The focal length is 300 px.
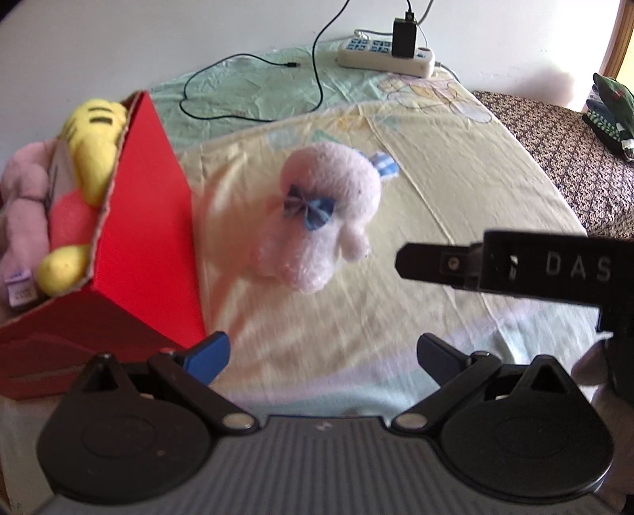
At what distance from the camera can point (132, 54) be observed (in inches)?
15.36

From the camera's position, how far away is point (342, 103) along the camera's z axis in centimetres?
36.3

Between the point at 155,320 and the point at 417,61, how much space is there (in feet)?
1.635

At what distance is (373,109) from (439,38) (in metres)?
0.444

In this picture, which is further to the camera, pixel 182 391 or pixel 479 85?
pixel 479 85

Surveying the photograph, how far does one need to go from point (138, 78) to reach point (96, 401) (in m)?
0.675

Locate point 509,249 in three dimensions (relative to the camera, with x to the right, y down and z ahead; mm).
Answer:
(53, -4, 74)

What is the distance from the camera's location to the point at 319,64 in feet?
1.440

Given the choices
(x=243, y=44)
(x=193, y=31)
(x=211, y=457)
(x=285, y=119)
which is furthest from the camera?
(x=243, y=44)

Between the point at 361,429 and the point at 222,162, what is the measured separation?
31.6 cm

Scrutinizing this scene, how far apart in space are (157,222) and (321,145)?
0.129 meters

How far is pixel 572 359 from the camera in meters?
0.178

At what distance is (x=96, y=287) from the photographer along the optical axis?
3.56 inches

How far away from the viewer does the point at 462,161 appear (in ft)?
0.976

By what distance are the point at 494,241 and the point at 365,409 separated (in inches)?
5.80

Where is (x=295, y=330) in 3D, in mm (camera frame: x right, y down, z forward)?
(-23, 49, 211)

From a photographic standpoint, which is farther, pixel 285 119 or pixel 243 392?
pixel 285 119

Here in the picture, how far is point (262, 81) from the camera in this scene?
417 mm

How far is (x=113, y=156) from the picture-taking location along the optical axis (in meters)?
0.127

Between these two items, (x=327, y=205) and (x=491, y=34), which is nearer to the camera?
(x=327, y=205)

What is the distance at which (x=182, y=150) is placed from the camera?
32.7 cm

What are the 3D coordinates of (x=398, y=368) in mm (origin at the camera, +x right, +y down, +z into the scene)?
(50, 73, 193)

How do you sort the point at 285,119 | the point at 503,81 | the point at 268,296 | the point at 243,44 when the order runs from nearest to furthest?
the point at 268,296
the point at 285,119
the point at 243,44
the point at 503,81
